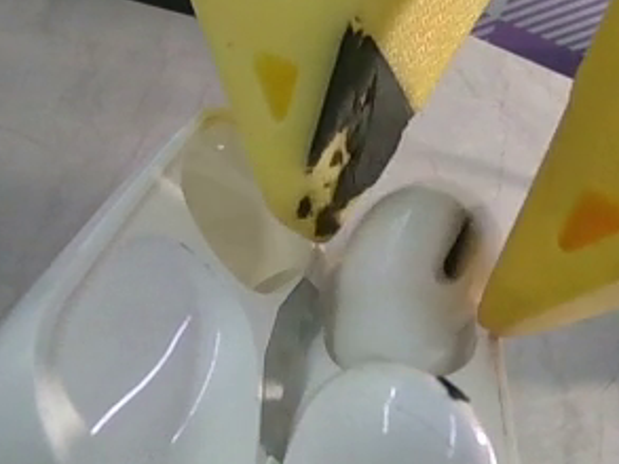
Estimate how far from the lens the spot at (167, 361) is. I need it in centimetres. Around 6.3 centimetres
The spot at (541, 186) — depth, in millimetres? Around 68 millimetres
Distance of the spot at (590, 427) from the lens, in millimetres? Around 354 millimetres
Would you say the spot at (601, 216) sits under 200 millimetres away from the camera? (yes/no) Yes
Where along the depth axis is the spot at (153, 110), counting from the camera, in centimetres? Around 42.3 centimetres
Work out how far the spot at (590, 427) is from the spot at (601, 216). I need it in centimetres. Around 31.5 centimetres
